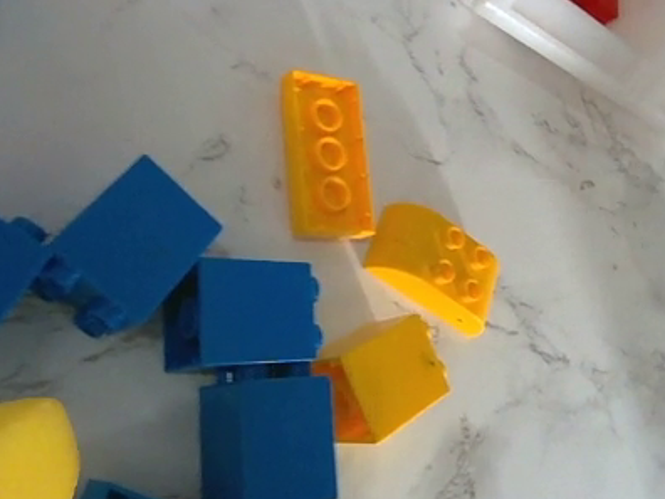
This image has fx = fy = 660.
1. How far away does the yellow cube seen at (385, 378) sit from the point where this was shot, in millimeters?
223 mm
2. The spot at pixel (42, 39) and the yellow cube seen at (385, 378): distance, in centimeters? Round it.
16 cm
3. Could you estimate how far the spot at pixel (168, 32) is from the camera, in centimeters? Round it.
24 cm
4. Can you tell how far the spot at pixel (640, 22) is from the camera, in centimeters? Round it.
36 cm
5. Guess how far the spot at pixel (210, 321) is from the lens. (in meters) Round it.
0.19 m
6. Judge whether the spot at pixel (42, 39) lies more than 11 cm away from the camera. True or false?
True
